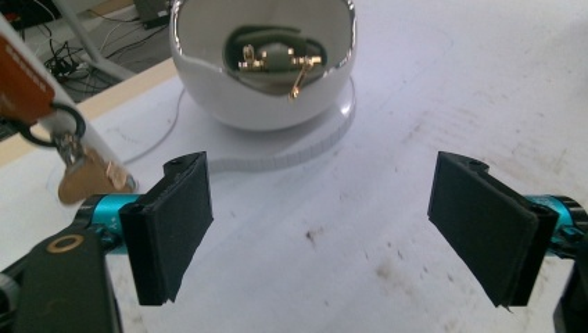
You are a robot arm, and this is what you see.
[request] Need depth of the bowl at (264, 104) from the camera. Roughly is fine.
[reply] Somewhere near 8 inches.
[request] Checking: how far is the gold-coloured key at (86, 181) from the bowl at (264, 104)? Roughly is fine.
[reply] The distance is about 4 inches.
[request] distance from camera to the gold-coloured key at (86, 181)? Roughly is fine.
[reply] Looks like 7 inches.
[request] depth from camera for the point at (334, 262)
Roughly is fine.
[reply] The camera is 7 inches from the point at (334, 262).
[request] Is the orange tag at (21, 79) more remote from the camera than the point at (52, 31)? Answer yes or no.
[reply] no
[request] Length of the straight line joining the point at (217, 269) and the orange tag at (21, 79)? Roughly is fine.
[reply] Around 6 inches.
[request] Tell me if the point at (544, 36) is nearer to the camera than 20 inches. Answer yes or no.
[reply] yes
[request] Range to the point at (515, 317)? Roughly is fine.
[reply] Close to 6 inches.
